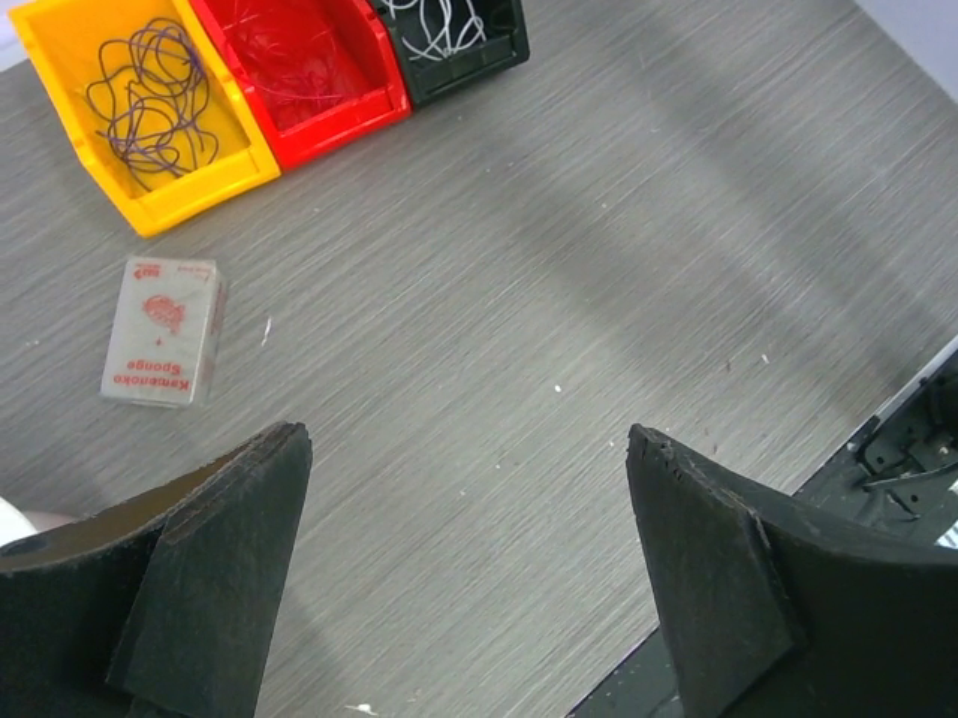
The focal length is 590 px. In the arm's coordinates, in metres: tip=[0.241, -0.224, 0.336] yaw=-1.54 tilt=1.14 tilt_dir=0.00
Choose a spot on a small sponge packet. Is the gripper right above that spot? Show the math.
Small sponge packet: pixel (165, 329)
Where the gripper would land: (440, 491)
Gap right in the picture ≈ -0.209 m
Gap up in the picture ≈ 0.116 m
Picture right, in the arm's axes = (cos(yaw), sin(yaw)) = (cos(-1.54), sin(-1.54)) = (0.031, -1.000)
Picture up, in the arm's axes = (-sin(yaw), cos(yaw)) = (1.000, 0.031)
Move = gap right * picture right + gap up * picture up = -0.209 * (0.031, -1.000) + 0.116 * (1.000, 0.031) = (0.110, 0.213) m
New position = tip + move = (0.241, -0.224) + (0.110, 0.213) = (0.351, -0.011) m
Length of the move = sqrt(0.110^2 + 0.213^2) = 0.240 m
Lined up (within 0.02 m)? 0.240 >= 0.02, so no
